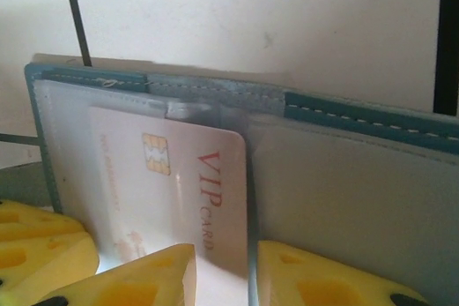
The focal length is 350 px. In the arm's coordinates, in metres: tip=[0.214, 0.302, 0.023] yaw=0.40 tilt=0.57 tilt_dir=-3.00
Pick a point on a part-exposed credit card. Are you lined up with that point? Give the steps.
Part-exposed credit card: pixel (191, 182)
Spot straight below the gripper: (231, 255)
Error right in the image: about -0.012 m
Error up in the image: about 0.019 m
Image right, in the arm's axes = (cos(yaw), sin(yaw)) = (cos(0.40), sin(0.40)) = (0.921, 0.389)
Image up, in the arm's axes = (-sin(yaw), cos(yaw)) = (-0.389, 0.921)
Move = error right * image right + error up * image up = -0.012 * (0.921, 0.389) + 0.019 * (-0.389, 0.921) = (-0.018, 0.013) m
Goal = tip + move = (0.214, 0.302) + (-0.018, 0.013) = (0.196, 0.315) m
Distance to move = sqrt((-0.018)^2 + 0.013^2) = 0.022 m
Lined up (within 0.02 m)? 0.022 >= 0.02, so no
